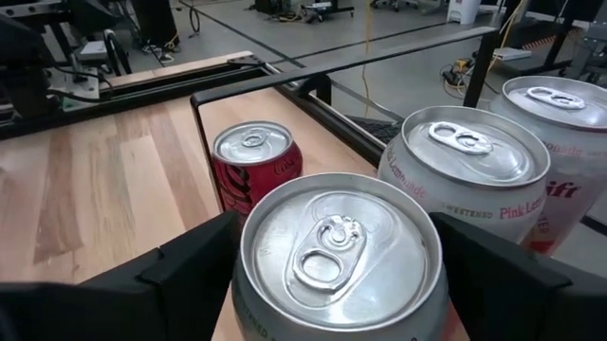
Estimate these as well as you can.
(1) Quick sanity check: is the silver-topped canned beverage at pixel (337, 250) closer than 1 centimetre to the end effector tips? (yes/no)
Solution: No
